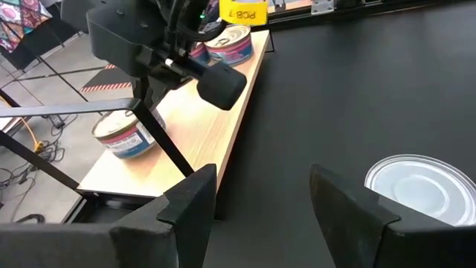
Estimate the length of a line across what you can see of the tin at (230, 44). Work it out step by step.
Physical size ≈ 8.1 cm
Opposite edges: (206, 48), (251, 42)
Size in pixels = √((251 - 206)² + (48 - 42)²) = 45 px
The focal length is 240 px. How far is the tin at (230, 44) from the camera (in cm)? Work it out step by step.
Depth = focal length · physical size / size in pixels = 240 · 8.1 / 45 = 43.2 cm
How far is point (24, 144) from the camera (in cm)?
223.5
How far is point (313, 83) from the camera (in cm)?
41.2
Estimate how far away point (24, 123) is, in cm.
239.6
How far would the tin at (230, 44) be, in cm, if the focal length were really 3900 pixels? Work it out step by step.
Depth = focal length · physical size / size in pixels = 3900 · 8.1 / 45 = 702.0 cm
